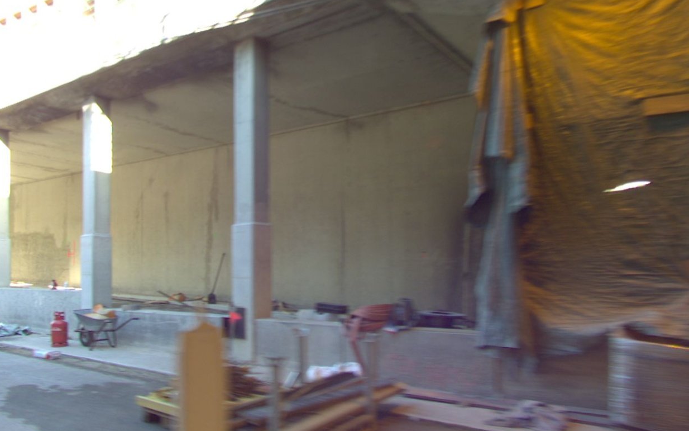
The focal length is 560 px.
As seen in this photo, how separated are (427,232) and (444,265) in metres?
0.76

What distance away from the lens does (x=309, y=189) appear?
13514 millimetres

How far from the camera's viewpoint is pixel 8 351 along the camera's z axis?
928 centimetres

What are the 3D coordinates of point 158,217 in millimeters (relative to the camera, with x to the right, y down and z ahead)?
(-5622, 40, 16304)

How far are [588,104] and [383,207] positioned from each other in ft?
22.3

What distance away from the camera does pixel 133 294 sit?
54.6 ft

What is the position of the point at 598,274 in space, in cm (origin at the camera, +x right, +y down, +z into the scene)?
(240, 57, 567)

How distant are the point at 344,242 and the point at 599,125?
7.65 metres

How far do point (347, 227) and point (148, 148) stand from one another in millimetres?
6507

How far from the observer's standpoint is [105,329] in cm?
900

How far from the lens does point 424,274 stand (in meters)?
11.8

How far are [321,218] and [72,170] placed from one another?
33.0ft

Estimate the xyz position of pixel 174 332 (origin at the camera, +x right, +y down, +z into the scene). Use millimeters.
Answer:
(-2832, 1883, 8913)

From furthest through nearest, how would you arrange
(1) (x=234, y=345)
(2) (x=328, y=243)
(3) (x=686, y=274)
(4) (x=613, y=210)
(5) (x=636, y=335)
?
1. (2) (x=328, y=243)
2. (1) (x=234, y=345)
3. (4) (x=613, y=210)
4. (3) (x=686, y=274)
5. (5) (x=636, y=335)

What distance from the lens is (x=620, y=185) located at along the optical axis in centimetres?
575

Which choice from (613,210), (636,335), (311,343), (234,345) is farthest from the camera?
(234,345)

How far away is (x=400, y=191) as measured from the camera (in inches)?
483

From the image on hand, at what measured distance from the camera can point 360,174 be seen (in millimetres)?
12794

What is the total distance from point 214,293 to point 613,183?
1134cm

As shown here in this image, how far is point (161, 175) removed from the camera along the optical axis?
16391 millimetres

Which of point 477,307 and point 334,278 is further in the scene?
point 334,278

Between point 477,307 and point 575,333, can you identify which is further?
point 477,307

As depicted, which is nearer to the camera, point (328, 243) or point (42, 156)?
point (328, 243)
